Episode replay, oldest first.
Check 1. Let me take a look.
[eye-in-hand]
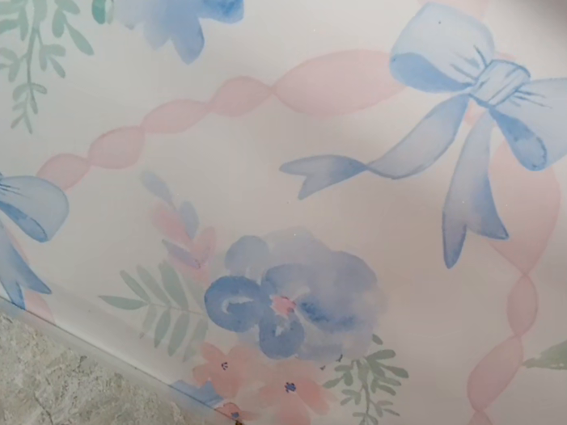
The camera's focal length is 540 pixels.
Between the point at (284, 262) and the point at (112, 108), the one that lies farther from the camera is the point at (284, 262).
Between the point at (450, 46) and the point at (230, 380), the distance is 35 cm.
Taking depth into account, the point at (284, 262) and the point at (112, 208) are 15 cm apart.
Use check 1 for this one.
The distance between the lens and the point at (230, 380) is 53 cm.
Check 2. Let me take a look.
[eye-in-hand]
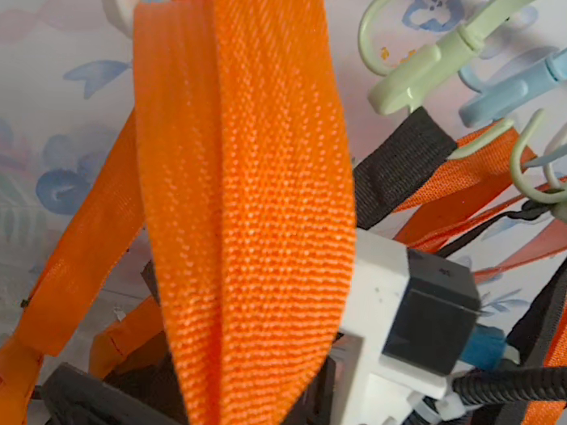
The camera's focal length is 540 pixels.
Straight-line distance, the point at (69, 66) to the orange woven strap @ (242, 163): 46 cm.
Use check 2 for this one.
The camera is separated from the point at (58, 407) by 19 cm.
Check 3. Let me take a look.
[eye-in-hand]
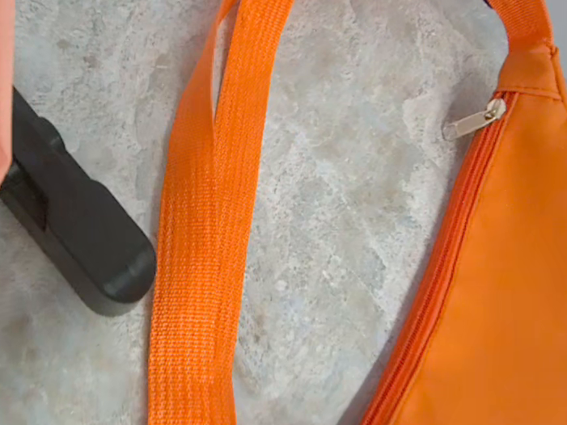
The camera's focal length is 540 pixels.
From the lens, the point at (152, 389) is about 20 cm away.
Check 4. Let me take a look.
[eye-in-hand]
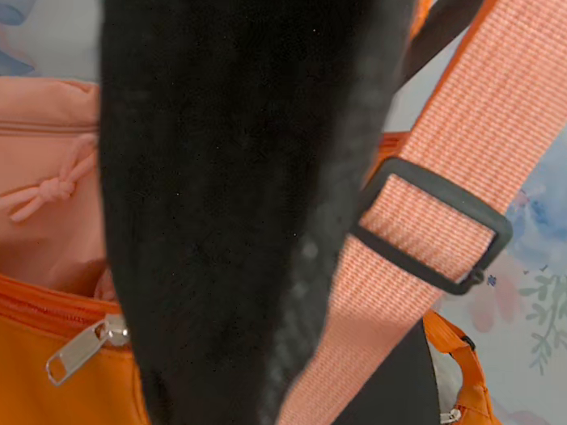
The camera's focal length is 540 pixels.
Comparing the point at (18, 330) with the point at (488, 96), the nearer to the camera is the point at (488, 96).
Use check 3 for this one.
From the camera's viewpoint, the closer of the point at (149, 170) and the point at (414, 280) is the point at (149, 170).
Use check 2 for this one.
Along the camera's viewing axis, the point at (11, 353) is 29 cm out.
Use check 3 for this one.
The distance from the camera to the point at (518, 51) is 34 cm.
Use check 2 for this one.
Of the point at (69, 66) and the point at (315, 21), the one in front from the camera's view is the point at (315, 21).
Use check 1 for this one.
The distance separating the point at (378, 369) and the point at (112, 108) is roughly 32 cm.
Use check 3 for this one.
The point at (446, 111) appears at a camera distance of 33 cm.
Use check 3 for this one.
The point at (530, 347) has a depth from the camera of 29 cm.
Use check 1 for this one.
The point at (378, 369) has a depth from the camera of 51 cm.
